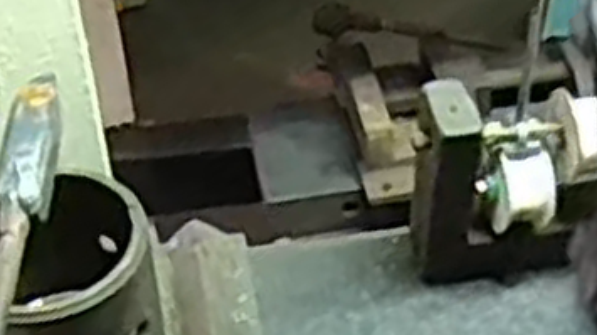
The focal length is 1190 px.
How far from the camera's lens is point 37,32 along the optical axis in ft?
2.610

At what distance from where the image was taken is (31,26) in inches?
31.19

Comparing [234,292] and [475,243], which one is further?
[475,243]

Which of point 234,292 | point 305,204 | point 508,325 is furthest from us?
point 305,204

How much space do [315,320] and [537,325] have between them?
0.135 m

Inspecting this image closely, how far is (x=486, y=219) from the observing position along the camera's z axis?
731mm

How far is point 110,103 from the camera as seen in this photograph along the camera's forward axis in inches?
47.19

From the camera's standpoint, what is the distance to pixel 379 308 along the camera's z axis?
75.0cm

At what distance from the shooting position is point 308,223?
1.065 m

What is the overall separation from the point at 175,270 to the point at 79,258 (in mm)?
146

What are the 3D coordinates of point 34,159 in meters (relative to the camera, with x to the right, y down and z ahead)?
(-0.112, -0.004, 0.498)

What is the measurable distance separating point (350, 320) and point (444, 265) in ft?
0.226

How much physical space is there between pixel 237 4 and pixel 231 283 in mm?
2166

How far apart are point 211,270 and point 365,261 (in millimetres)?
148

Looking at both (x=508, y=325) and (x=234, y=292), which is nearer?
(x=234, y=292)

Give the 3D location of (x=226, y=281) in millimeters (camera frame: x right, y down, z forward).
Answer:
(-40, 64, 662)

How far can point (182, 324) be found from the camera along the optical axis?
2.126 ft

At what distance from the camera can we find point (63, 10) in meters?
0.790

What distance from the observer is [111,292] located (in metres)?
0.478

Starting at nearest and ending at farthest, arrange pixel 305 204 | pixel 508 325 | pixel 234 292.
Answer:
1. pixel 234 292
2. pixel 508 325
3. pixel 305 204

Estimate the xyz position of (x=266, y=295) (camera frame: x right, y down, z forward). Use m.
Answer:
(-0.020, 0.080, 0.748)

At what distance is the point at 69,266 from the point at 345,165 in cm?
55.5

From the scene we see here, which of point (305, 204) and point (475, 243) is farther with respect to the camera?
point (305, 204)
